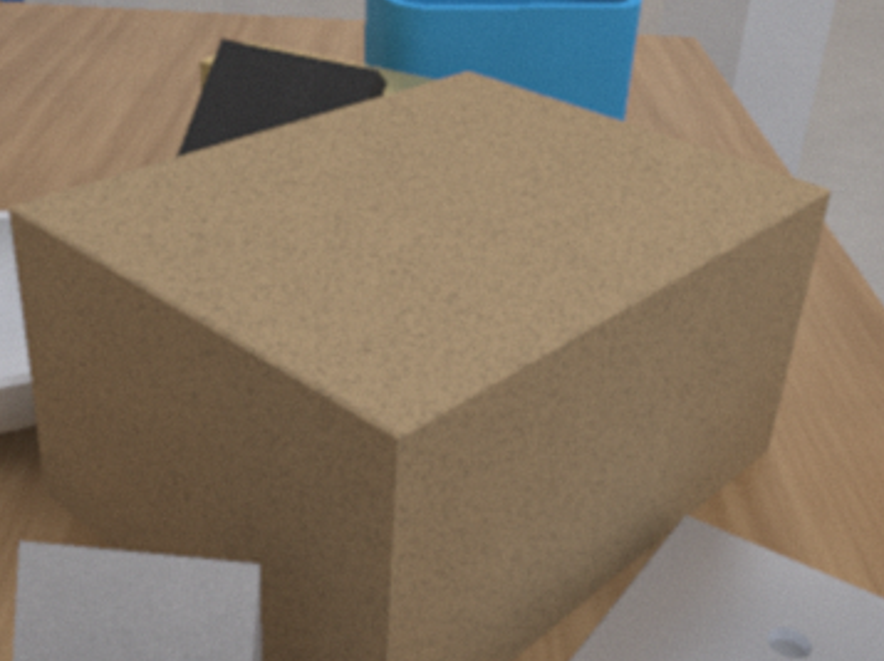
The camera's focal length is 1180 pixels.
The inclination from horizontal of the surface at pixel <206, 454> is 90 degrees.
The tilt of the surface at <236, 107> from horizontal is 50 degrees.
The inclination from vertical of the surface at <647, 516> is 0 degrees.
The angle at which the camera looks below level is 30 degrees.
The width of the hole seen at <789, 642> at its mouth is 0.010 m.
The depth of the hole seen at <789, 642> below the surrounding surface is 0.004 m.
